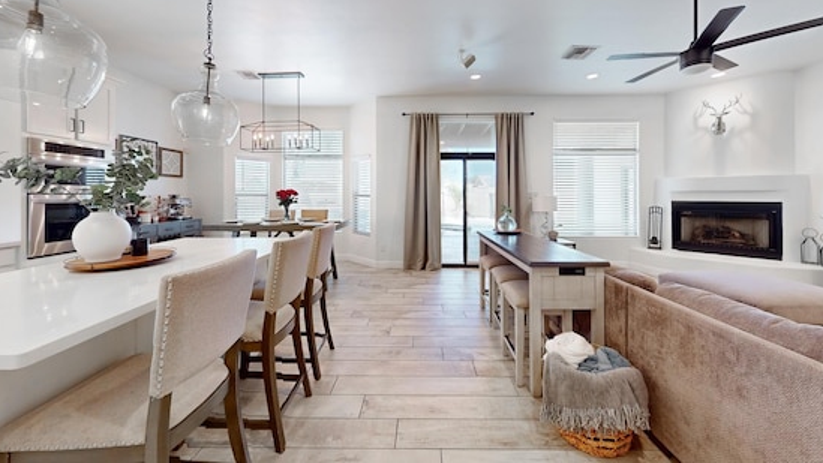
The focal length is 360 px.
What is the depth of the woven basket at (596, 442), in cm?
167.0
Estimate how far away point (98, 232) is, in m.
1.71
